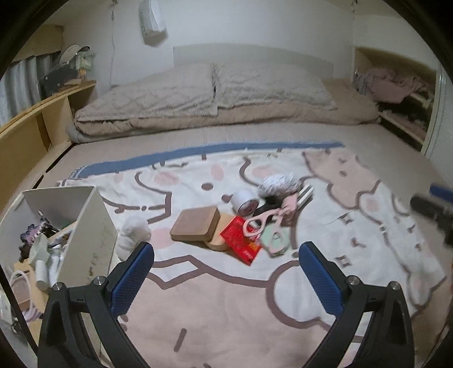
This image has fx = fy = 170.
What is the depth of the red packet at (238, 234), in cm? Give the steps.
True size ≈ 6.4 cm
Endpoints: (229, 223), (255, 257)
Size in pixels = √((255 − 229)² + (257 − 223)²) = 43 px
Depth = focal length × true size ÷ size in pixels = 170 × 6.4 ÷ 43 = 25.3 cm
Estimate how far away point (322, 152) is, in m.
0.428
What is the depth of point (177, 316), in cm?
17.5
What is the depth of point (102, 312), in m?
0.043
